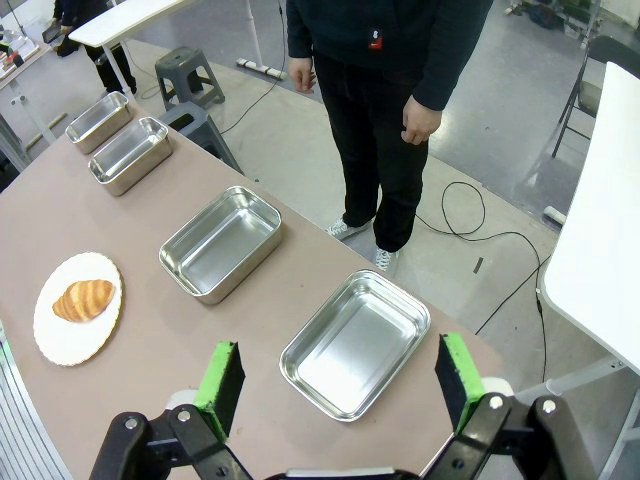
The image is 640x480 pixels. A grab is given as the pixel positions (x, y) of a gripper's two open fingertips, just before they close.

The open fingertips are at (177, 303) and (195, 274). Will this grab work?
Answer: Yes

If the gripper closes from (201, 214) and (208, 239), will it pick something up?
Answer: Yes

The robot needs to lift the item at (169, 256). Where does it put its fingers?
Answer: [[164, 287], [186, 264]]

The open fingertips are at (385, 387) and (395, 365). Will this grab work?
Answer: No

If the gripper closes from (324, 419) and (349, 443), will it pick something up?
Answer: No

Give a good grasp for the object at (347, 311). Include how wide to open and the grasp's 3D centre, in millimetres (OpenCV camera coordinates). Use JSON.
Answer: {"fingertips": [[379, 370], [401, 382]], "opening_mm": 33, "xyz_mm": [91, 169, 445]}

